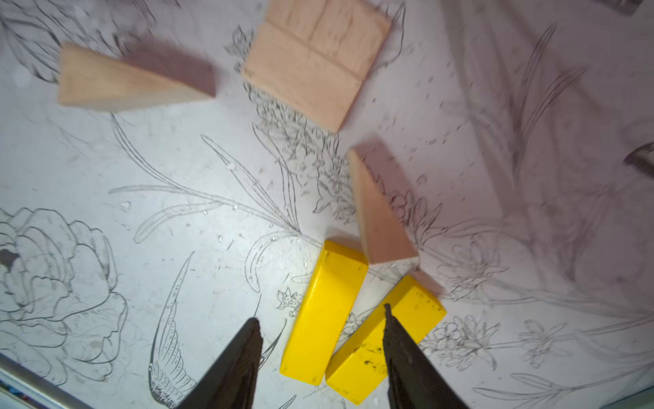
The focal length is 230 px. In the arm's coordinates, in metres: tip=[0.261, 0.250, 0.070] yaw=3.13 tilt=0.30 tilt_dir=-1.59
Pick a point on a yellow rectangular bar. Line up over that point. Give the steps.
Yellow rectangular bar: at (341, 266)
Spot straight below the gripper: (323, 273)
Gap right in the image: about 0.011 m
Gap up in the image: about 0.005 m
Image right, in the arm's axes = (cos(yaw), sin(yaw)) = (cos(3.13), sin(3.13)) = (-1.000, 0.012)
Image up, in the arm's axes = (-sin(yaw), cos(yaw)) = (-0.012, -1.000)
Move = gap right * image right + gap up * image up = 0.011 * (-1.000, 0.012) + 0.005 * (-0.012, -1.000) = (-0.011, -0.005) m
Target = tip + move = (0.261, 0.250) + (-0.011, -0.005) = (0.250, 0.245) m
Distance to move = sqrt((-0.011)^2 + (-0.005)^2) = 0.012 m
Lined up before the move (within 0.02 m)? 0.012 < 0.02, so yes
